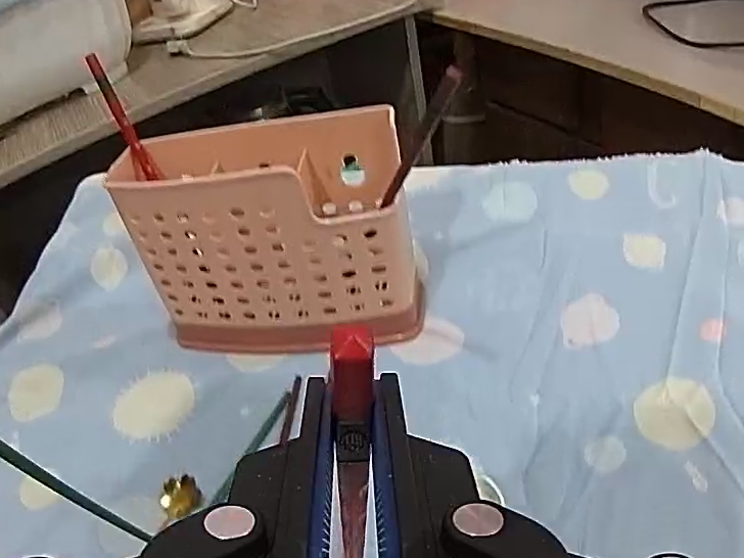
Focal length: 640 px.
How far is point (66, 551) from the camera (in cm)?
32.9
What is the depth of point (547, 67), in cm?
92.9
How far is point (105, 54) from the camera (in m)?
0.793
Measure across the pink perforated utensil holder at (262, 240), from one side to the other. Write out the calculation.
True size ≈ 15.9 cm
Edges: (248, 124), (278, 352)
Size in pixels = √((278 - 248)² + (352 - 124)²) = 230 px
